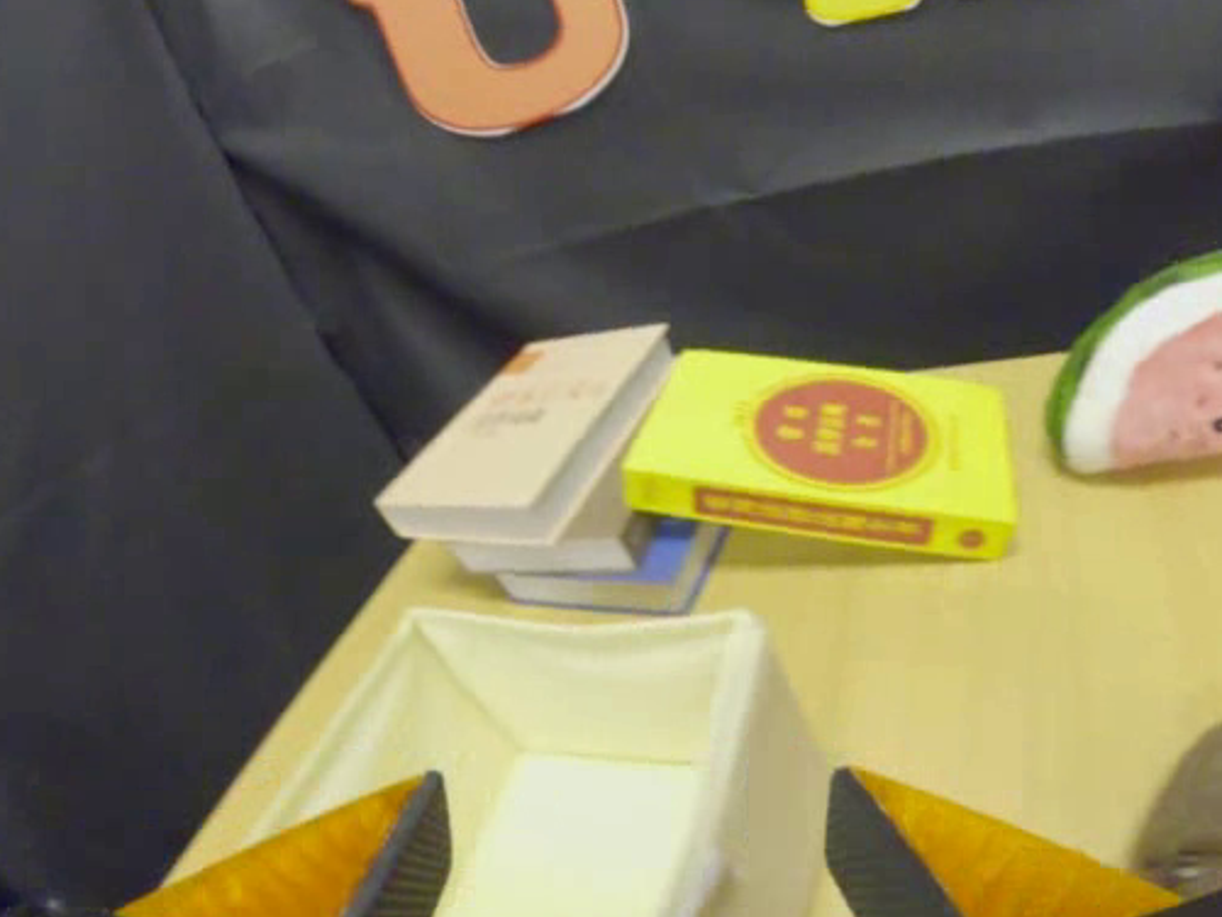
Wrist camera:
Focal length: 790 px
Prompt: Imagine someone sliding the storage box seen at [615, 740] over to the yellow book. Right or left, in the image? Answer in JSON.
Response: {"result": "right"}

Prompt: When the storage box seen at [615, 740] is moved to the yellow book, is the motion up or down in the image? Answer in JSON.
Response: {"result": "up"}

